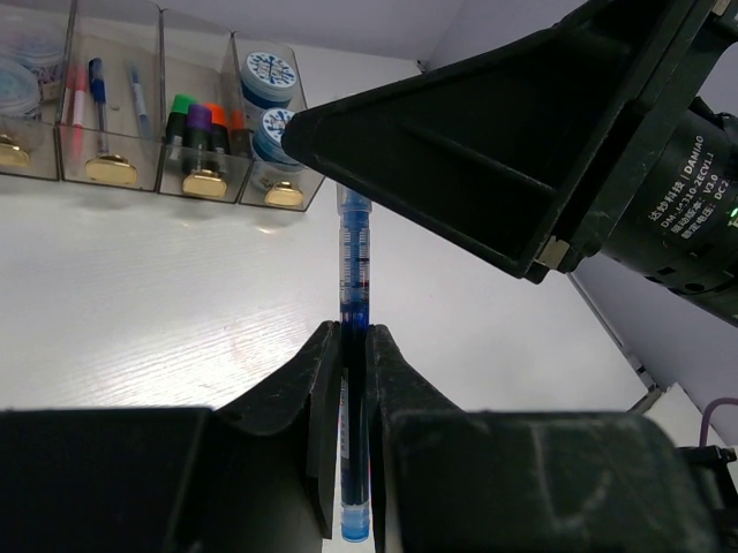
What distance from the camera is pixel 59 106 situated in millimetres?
379

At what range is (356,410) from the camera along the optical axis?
5.44 inches

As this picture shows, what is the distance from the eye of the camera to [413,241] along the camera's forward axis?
58.1 cm

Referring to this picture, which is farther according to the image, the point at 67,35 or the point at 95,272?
the point at 67,35

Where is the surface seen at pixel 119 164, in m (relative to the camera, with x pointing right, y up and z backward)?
(-0.218, 0.103, -0.386)

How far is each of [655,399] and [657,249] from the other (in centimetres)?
60.7

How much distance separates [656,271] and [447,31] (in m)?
0.838

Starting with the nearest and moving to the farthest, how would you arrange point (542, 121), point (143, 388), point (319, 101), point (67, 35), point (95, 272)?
point (542, 121) → point (143, 388) → point (95, 272) → point (67, 35) → point (319, 101)

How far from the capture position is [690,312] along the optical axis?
0.645 metres

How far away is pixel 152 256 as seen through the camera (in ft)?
1.328

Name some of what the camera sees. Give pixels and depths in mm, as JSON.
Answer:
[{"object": "containers", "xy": [111, 171], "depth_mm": 388}, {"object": "thin blue pen", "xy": [354, 265], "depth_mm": 143}]

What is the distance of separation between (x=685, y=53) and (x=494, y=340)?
0.454 meters

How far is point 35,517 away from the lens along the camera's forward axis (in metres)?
0.030

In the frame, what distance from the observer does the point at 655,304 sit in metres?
0.678

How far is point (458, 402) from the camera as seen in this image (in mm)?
477

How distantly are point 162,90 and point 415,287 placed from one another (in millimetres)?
344

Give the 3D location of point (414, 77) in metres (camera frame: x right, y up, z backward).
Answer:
(0.012, 0.059, -0.128)

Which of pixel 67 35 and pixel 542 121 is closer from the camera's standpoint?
pixel 542 121
